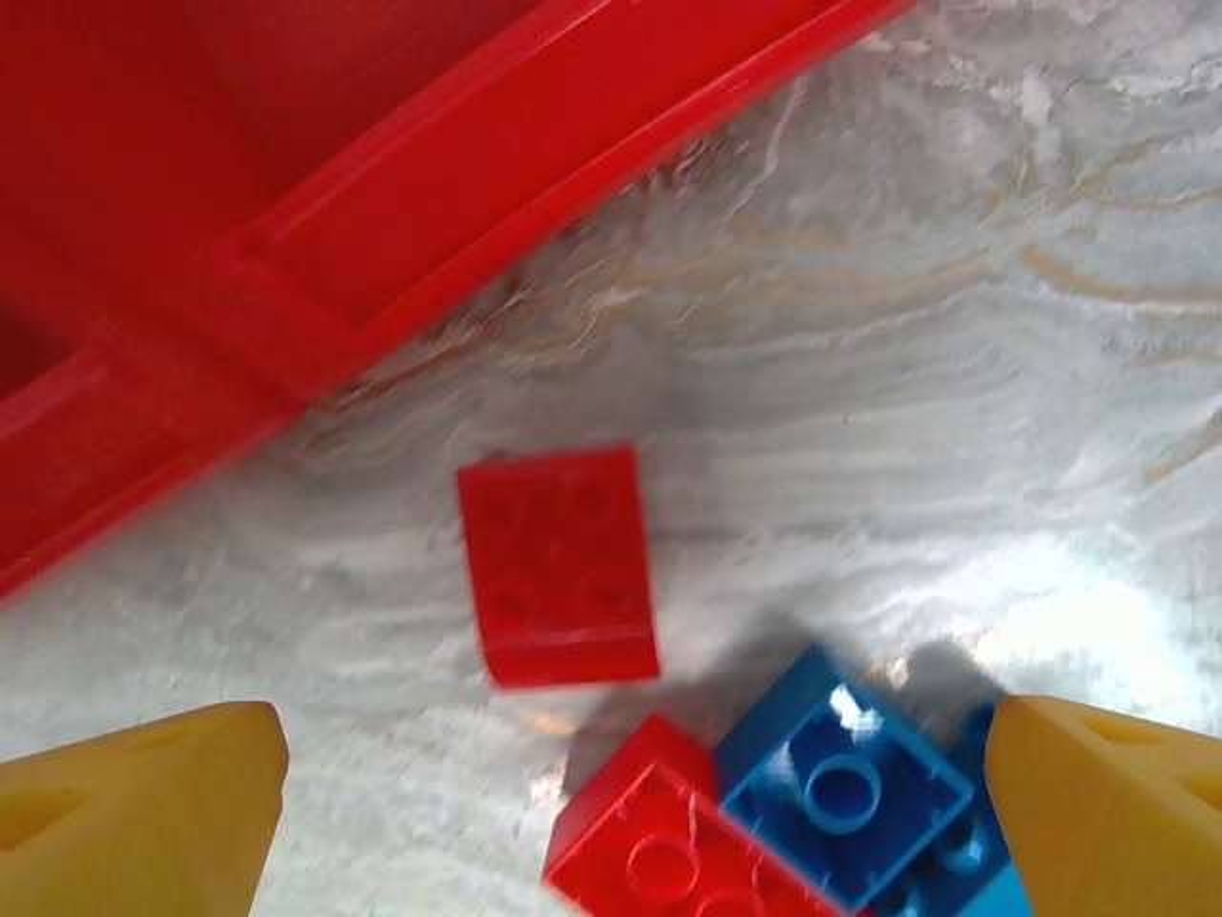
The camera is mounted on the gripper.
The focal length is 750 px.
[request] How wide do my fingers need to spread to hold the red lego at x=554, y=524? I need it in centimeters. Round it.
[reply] 3 centimeters
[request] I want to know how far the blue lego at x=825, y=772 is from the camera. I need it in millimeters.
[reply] 132 millimeters
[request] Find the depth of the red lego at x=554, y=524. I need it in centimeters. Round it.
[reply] 13 centimeters
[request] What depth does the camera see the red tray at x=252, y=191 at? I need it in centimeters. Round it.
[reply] 12 centimeters
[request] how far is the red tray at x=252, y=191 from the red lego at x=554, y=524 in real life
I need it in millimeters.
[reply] 72 millimeters
